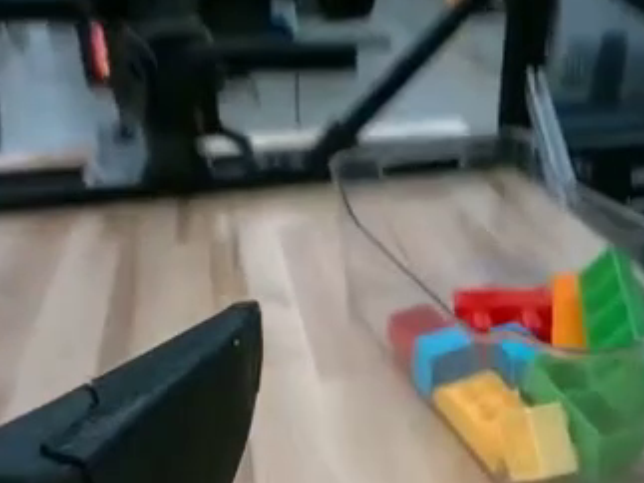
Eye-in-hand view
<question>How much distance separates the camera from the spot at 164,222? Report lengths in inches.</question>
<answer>roughly 23.6 inches</answer>
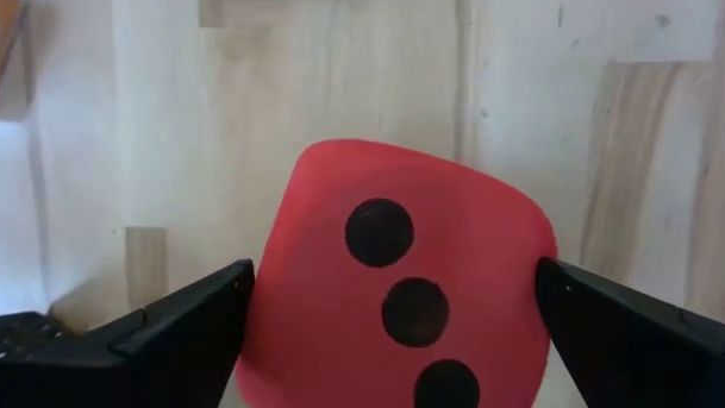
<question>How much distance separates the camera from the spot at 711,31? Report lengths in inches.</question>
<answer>roughly 5.5 inches</answer>
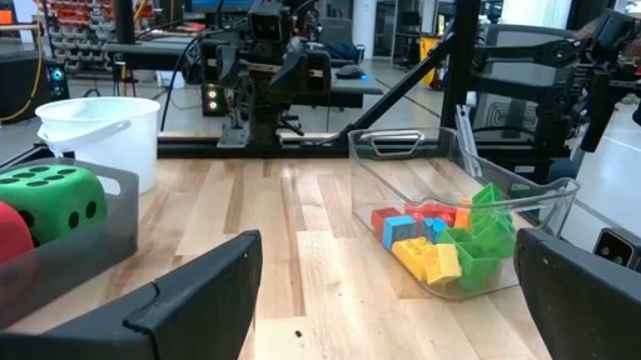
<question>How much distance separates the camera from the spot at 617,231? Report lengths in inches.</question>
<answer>roughly 15.3 inches</answer>
